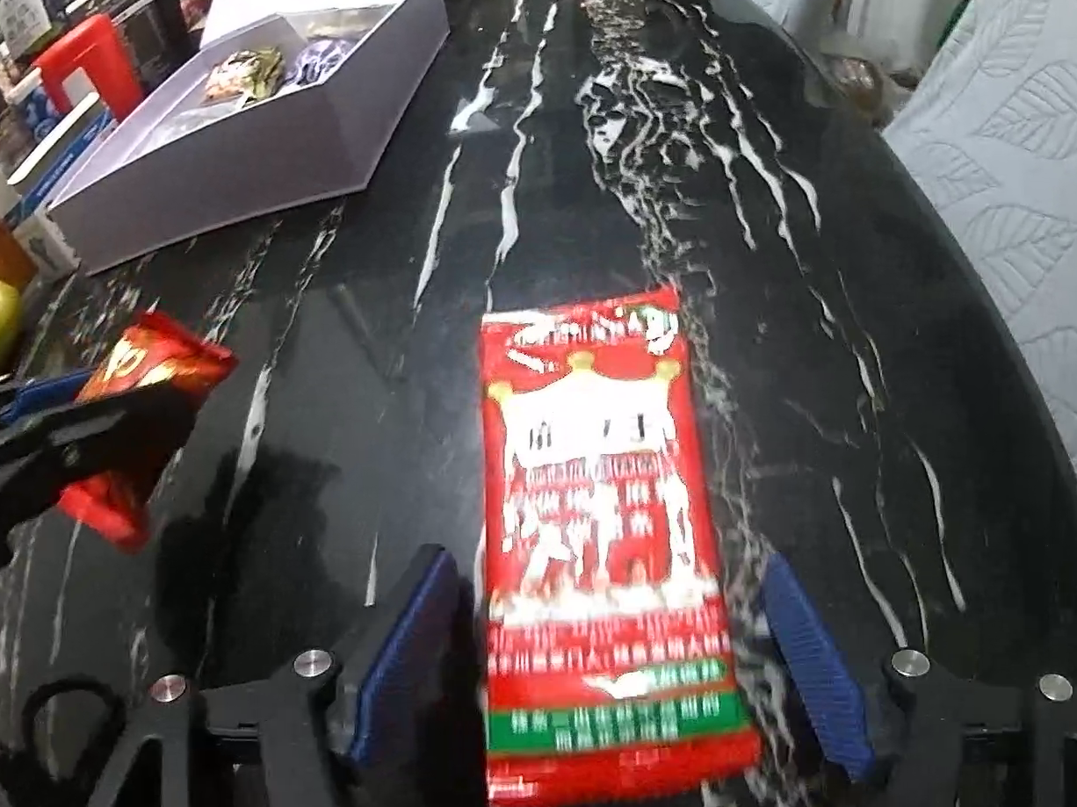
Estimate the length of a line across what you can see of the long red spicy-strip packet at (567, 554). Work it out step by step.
True span ≈ 5.2 cm
Opposite edges: (482, 568), (713, 533)
Span in the image = sqrt((713 - 482)^2 + (568 - 533)^2) = 234 px
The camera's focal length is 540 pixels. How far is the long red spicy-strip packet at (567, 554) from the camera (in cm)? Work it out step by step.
Depth = focal length * true span / span in the image = 540 * 5.2 / 234 = 12.0 cm
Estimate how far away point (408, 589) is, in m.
0.093
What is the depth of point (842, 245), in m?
0.182
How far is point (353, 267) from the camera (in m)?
0.186
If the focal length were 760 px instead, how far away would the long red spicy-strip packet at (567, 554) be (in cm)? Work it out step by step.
Depth = focal length * true span / span in the image = 760 * 5.2 / 234 = 16.9 cm
